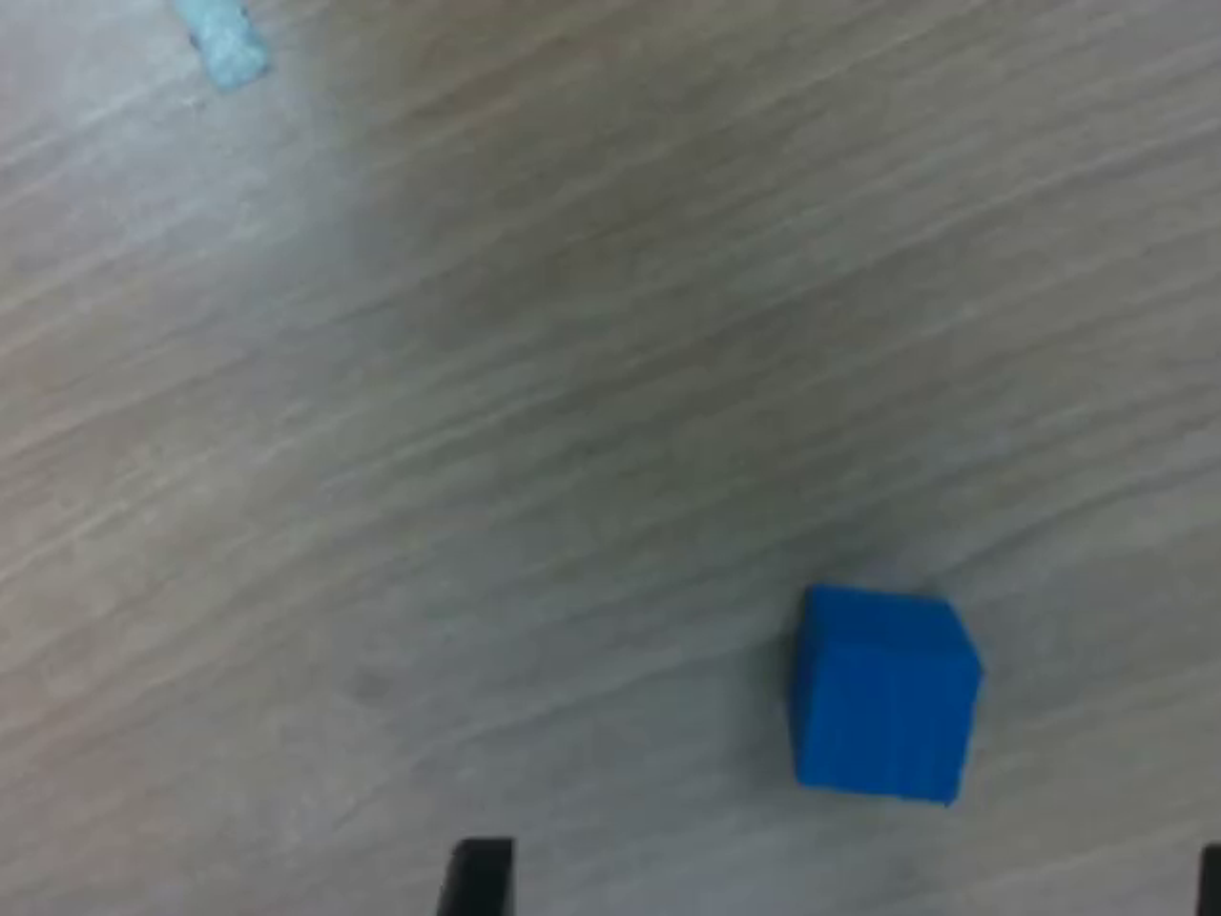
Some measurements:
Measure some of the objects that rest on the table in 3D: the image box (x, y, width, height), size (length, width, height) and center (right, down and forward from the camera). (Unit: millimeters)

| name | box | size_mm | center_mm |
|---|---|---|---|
| blue cube | [790, 586, 193, 219] | [27, 26, 26] | [45, 38, 199] |

